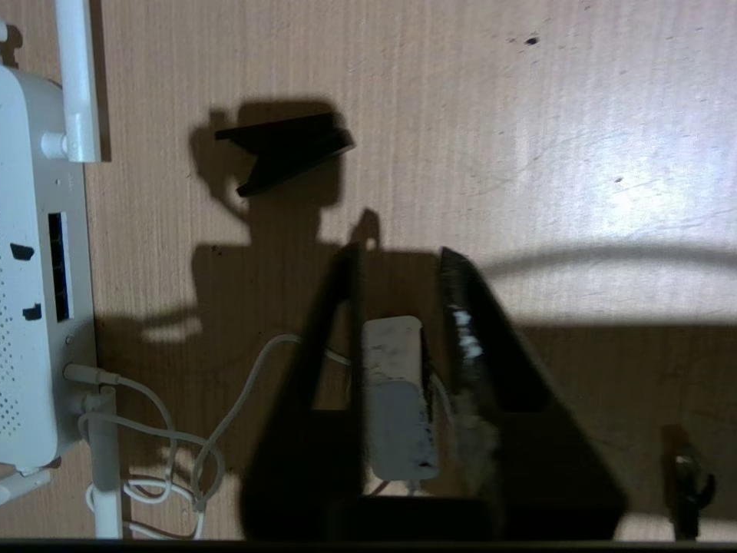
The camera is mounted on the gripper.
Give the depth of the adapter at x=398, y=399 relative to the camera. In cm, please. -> about 19.3 cm
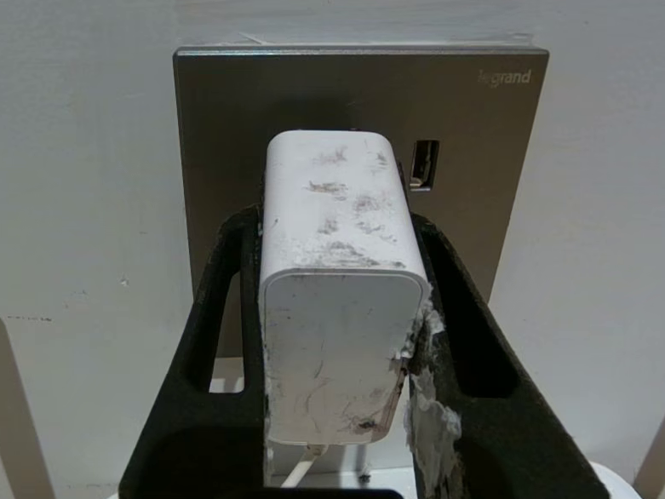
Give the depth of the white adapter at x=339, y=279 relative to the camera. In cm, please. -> about 8.5 cm
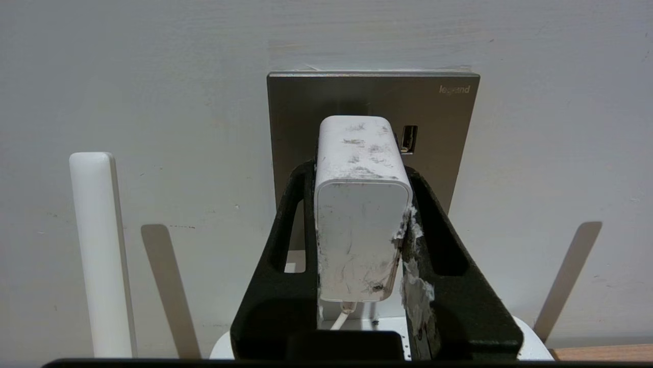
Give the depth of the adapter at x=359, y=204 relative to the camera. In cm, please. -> about 9.4 cm
